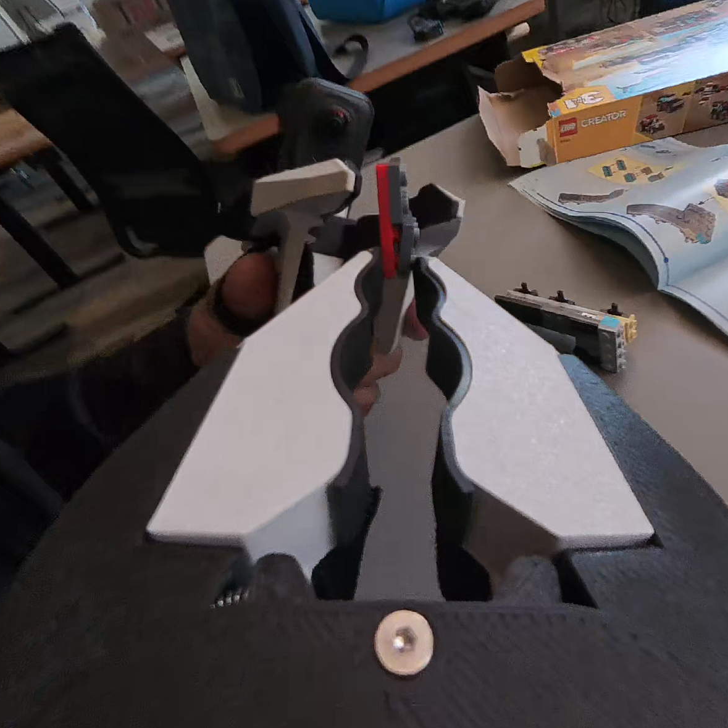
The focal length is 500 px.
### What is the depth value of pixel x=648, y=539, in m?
approximately 0.066 m

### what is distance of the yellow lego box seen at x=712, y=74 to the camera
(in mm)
approximately 353 mm

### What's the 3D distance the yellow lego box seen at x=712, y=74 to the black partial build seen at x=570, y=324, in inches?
approximately 11.1 in

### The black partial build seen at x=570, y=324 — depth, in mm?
approximately 271 mm

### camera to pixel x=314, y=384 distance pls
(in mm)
approximately 89 mm

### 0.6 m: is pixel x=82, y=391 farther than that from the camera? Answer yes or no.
no

